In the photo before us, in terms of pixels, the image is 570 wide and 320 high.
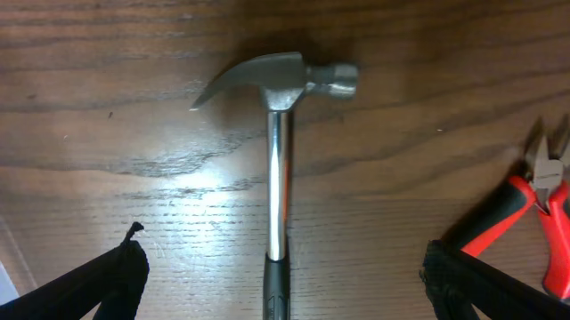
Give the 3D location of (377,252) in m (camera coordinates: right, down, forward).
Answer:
(0.054, 0.054, 0.164)

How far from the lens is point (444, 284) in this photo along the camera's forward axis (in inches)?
3.29

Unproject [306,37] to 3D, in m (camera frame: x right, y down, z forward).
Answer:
(0.010, -0.050, 0.120)

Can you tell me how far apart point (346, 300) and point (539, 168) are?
12.4cm

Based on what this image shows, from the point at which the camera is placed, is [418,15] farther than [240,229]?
No

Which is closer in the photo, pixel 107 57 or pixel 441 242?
pixel 107 57

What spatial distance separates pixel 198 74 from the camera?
0.126m

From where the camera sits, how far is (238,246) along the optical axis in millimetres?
162

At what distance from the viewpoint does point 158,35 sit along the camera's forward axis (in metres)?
0.119

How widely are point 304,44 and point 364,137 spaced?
0.051 metres

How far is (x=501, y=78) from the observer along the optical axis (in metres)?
0.126

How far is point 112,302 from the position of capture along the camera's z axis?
82 mm

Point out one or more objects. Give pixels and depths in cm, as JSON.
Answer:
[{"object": "pliers", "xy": [525, 204], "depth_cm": 13.6}, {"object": "hammer", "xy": [278, 160], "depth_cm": 13.6}]

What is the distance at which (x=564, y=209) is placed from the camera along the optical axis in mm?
138

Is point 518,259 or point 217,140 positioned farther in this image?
point 518,259

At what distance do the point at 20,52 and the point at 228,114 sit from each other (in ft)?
0.298

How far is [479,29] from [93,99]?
17.0 centimetres

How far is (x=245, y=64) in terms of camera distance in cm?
11.4
